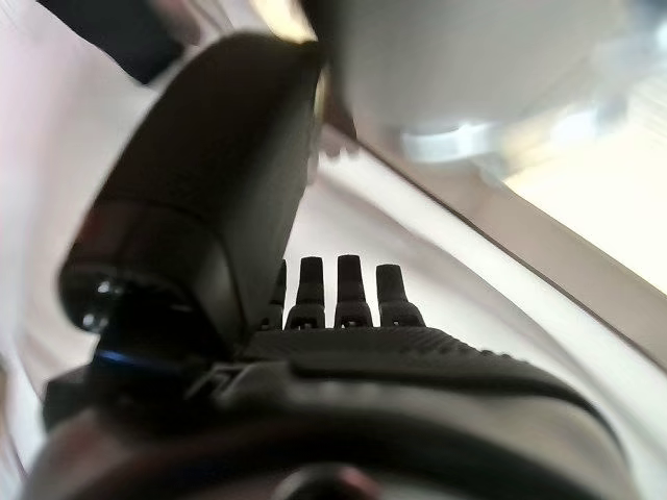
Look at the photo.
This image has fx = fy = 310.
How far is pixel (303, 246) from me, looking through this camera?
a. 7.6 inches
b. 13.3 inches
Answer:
b.
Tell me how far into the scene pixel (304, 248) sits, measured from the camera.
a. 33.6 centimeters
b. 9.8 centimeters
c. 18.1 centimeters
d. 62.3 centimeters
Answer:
a.
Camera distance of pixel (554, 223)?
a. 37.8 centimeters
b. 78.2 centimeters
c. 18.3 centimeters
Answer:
a.
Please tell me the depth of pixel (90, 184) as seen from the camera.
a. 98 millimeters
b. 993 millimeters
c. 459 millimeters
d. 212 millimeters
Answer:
c.
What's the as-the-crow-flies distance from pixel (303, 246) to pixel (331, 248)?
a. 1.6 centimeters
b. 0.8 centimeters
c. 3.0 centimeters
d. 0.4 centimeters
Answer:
c.
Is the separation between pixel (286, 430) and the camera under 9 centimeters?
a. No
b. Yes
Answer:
b.
